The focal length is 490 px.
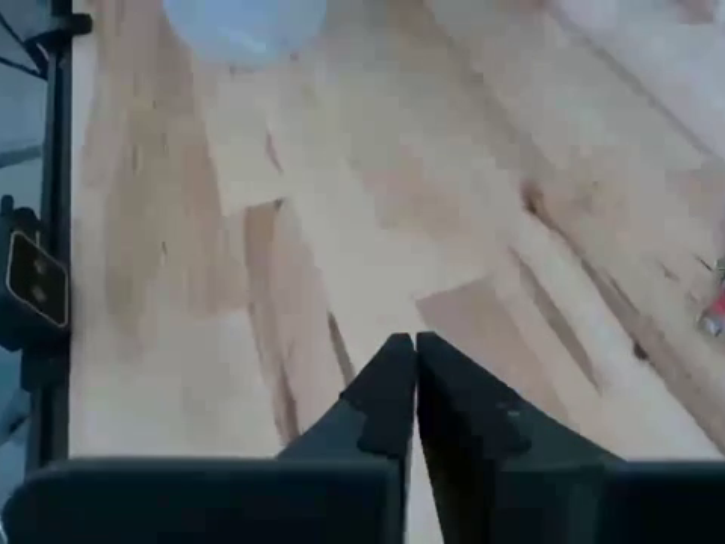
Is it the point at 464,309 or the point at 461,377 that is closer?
the point at 461,377

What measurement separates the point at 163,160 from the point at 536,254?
0.844 ft

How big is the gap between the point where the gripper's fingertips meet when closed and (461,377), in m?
0.029

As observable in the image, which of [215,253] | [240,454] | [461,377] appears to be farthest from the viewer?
[215,253]

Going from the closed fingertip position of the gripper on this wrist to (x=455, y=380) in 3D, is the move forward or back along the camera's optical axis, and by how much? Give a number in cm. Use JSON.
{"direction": "back", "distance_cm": 3.0}

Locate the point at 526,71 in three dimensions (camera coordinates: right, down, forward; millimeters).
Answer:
(127, -155, 375)

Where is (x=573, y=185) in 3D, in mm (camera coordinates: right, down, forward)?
(134, -55, 308)

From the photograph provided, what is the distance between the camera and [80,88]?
401 millimetres

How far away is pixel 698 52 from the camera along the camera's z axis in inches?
14.61

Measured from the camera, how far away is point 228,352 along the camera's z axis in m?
0.257

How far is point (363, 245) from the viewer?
292mm

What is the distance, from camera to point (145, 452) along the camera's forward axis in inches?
9.02

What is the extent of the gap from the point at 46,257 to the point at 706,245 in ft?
1.208

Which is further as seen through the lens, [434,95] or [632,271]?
[434,95]

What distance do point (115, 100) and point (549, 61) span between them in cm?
34.3

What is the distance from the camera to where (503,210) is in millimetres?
300

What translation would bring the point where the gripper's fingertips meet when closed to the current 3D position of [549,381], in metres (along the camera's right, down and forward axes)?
(0.078, 0.035, 0.128)

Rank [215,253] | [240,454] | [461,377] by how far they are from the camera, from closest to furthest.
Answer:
[461,377]
[240,454]
[215,253]

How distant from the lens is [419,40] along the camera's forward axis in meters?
0.409

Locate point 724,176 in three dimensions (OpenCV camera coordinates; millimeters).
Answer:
(227, -60, 300)

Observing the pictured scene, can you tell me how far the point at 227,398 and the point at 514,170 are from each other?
22.4cm

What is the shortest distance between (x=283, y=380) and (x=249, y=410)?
0.021 m

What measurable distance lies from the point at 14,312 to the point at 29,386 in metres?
0.044

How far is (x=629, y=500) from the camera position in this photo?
3.4 centimetres

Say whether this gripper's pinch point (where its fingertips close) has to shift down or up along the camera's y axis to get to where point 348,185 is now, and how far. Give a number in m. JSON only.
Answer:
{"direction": "up", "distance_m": 0.075}

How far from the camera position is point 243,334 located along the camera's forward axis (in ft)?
0.862

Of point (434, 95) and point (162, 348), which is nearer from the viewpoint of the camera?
point (162, 348)
